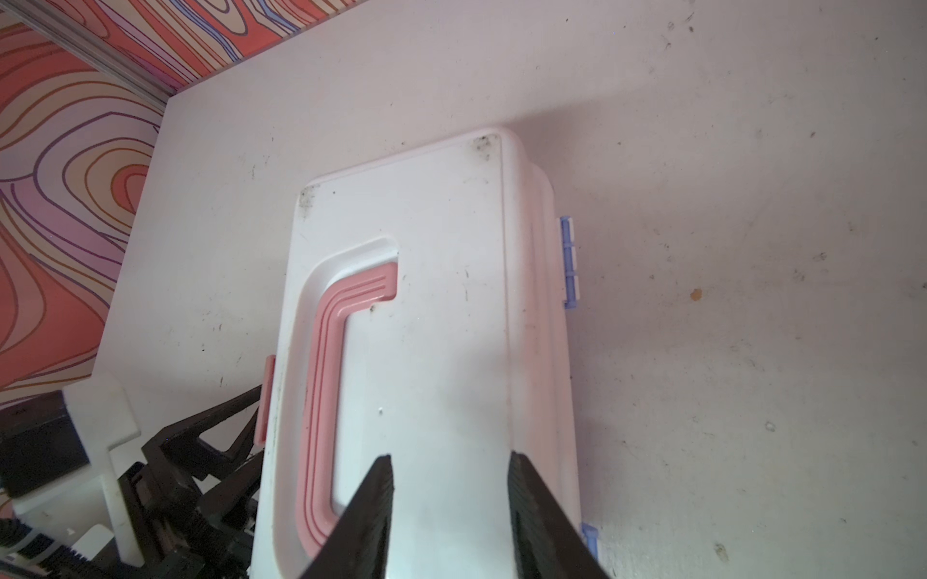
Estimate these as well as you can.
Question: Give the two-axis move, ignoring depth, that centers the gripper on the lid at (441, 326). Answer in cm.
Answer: left by 0.0, up by 1.1

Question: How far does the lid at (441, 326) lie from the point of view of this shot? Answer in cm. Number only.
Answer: 14.0

